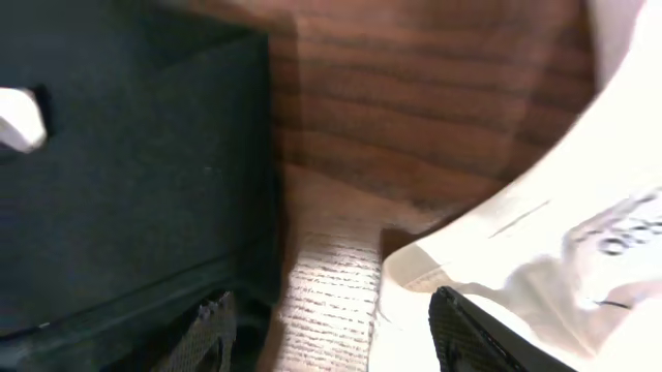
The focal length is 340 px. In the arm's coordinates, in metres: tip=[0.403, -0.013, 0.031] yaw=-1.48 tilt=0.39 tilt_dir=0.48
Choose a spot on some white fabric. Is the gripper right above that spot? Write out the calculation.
White fabric: at (532, 277)
Spot straight below the gripper: (346, 262)
Error right in the picture: about 0.063 m
Error up in the picture: about 0.003 m
Picture right, in the arm's axes = (cos(yaw), sin(yaw)) = (cos(-1.48), sin(-1.48)) = (0.091, -0.996)
Picture up, in the arm's axes = (-sin(yaw), cos(yaw)) = (0.996, 0.091)
Move = error right * picture right + error up * picture up = 0.063 * (0.091, -0.996) + 0.003 * (0.996, 0.091) = (0.009, -0.062) m
Goal = tip + move = (0.403, -0.013) + (0.009, -0.062) = (0.412, -0.075) m
Distance to move = sqrt(0.009^2 + (-0.062)^2) = 0.063 m
Lined up (within 0.02 m)? 0.063 >= 0.02, so no
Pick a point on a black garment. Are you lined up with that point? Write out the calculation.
Black garment: at (139, 205)
Spot straight below the gripper: (346, 262)
Error right in the picture: about -0.086 m
Error up in the picture: about 0.021 m
Picture right, in the arm's axes = (cos(yaw), sin(yaw)) = (cos(-1.48), sin(-1.48)) = (0.091, -0.996)
Picture up, in the arm's axes = (-sin(yaw), cos(yaw)) = (0.996, 0.091)
Move = error right * picture right + error up * picture up = -0.086 * (0.091, -0.996) + 0.021 * (0.996, 0.091) = (0.013, 0.088) m
Goal = tip + move = (0.403, -0.013) + (0.013, 0.088) = (0.416, 0.075) m
Distance to move = sqrt(0.013^2 + 0.088^2) = 0.089 m
Lined up (within 0.02 m)? 0.089 >= 0.02, so no
